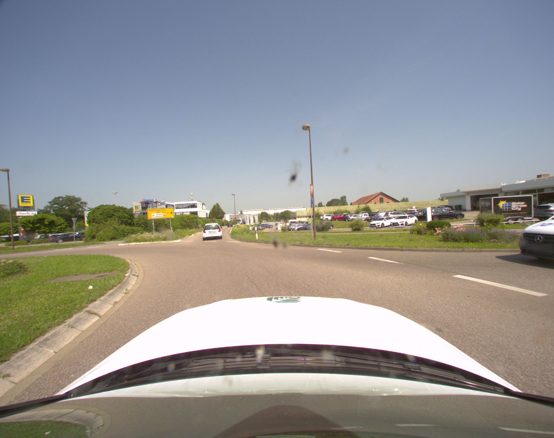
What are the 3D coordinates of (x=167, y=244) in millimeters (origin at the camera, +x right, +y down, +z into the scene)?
(-9498, 2225, 17343)

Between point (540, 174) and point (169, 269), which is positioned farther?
point (540, 174)

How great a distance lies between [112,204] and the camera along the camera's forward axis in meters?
33.5

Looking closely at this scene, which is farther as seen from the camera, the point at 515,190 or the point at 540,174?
the point at 540,174

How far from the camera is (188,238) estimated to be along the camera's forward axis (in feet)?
77.6

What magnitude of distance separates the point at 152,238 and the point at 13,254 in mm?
12061

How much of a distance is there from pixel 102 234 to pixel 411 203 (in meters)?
87.3

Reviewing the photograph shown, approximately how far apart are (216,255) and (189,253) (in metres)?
2.03

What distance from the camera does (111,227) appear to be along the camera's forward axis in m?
29.4

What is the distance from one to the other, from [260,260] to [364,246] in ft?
16.7

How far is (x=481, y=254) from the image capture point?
7.20m

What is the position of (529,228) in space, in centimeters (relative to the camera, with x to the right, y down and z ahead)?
(735, 31, 613)

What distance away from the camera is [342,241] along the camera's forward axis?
13.0 meters

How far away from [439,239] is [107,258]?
16258mm

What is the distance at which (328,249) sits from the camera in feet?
33.4

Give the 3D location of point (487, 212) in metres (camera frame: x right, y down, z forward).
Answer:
(16.76, -0.42, 16.79)

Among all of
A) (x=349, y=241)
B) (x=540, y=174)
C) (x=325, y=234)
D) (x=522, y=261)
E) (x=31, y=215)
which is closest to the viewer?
(x=522, y=261)

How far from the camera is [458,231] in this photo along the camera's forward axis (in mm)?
9838

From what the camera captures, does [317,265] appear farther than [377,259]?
No

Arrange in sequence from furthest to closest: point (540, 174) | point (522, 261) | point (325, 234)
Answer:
1. point (540, 174)
2. point (325, 234)
3. point (522, 261)

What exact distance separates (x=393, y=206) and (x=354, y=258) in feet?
258

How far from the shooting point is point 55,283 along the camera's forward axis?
17.1ft

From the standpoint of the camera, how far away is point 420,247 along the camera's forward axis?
874 cm
